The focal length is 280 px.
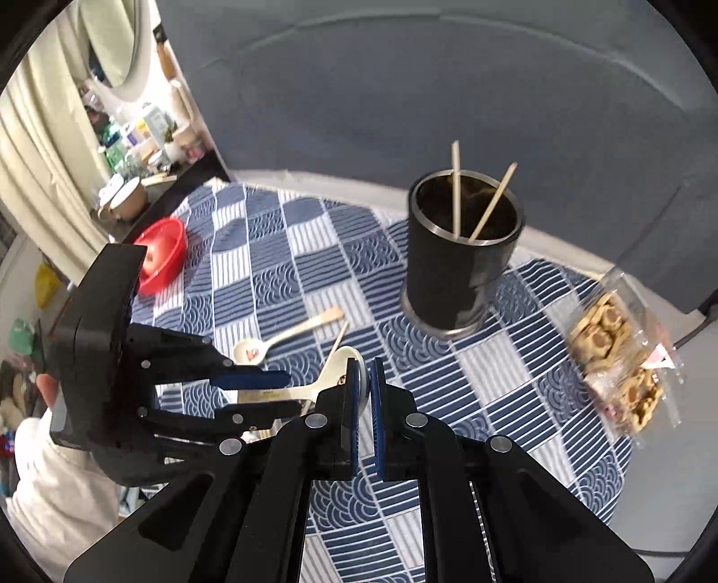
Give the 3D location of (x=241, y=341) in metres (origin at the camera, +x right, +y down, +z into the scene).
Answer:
(-0.158, 0.058, 0.347)

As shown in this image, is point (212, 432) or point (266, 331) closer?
point (212, 432)

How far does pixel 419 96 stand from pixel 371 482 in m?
0.478

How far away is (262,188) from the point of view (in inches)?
21.42

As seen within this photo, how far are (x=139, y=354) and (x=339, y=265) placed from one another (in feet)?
0.984

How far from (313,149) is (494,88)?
0.346 metres

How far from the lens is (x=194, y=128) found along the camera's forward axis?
0.517 m

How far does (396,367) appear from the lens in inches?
12.28

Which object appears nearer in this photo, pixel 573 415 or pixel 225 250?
pixel 573 415

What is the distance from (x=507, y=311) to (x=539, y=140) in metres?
0.236

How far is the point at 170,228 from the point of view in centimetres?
44.9

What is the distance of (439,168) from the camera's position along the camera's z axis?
15.23 inches

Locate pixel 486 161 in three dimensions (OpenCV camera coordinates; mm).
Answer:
(185, -196, 331)

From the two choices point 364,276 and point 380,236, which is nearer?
point 364,276

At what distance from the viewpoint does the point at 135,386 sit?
12.2 centimetres

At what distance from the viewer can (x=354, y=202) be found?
47.6 cm

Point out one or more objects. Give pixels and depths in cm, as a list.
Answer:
- red bowl (163, 260): 39.5 cm

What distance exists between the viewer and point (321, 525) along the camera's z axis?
22.4 cm
